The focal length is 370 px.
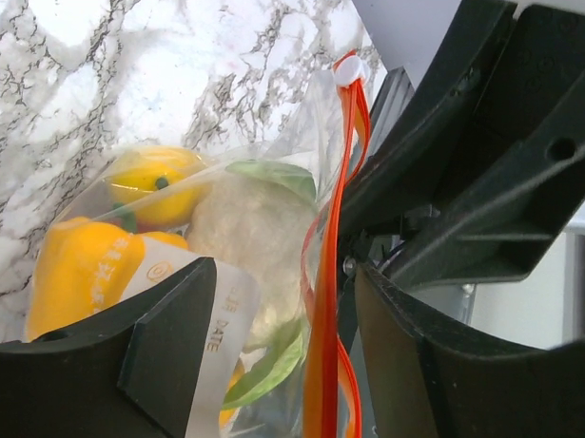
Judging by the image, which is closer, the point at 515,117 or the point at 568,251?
the point at 515,117

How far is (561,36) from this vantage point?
0.467 ft

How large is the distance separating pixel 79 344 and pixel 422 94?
0.521 feet

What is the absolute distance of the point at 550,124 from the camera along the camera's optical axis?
129 millimetres

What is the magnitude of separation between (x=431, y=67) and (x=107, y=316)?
161mm

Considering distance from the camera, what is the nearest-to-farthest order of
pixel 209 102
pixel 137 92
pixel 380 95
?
pixel 137 92 < pixel 209 102 < pixel 380 95

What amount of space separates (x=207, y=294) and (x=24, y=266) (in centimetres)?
19.1

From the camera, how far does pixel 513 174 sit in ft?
0.43

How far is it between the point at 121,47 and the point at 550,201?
32.2 cm

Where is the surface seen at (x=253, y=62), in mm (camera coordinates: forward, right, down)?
(418, -43, -175)

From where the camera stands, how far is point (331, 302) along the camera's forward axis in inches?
5.56

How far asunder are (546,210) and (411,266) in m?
0.07

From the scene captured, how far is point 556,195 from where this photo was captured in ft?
0.48

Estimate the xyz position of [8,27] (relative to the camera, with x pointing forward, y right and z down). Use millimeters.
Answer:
(252, -190, -128)

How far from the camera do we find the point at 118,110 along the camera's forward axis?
303 millimetres

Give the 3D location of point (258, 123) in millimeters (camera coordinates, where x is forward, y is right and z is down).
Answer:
(418, -38, -106)

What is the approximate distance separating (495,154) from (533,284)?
2.52 metres

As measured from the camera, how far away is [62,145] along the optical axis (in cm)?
27.1

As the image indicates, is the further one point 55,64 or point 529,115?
point 55,64

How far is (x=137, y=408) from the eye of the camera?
7.6 centimetres

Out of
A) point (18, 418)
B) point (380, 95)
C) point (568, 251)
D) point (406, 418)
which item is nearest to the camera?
point (18, 418)

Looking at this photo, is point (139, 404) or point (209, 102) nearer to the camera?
point (139, 404)

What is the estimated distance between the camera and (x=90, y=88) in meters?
0.29
